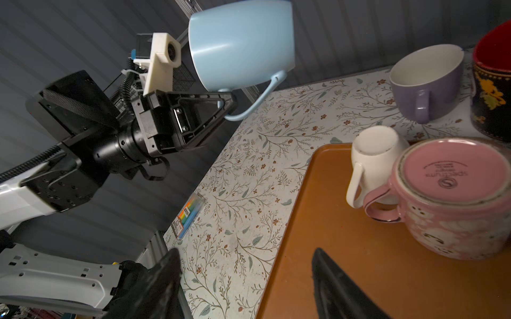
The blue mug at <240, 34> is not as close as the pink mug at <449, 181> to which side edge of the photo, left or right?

right

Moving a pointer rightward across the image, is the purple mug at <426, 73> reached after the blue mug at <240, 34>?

yes

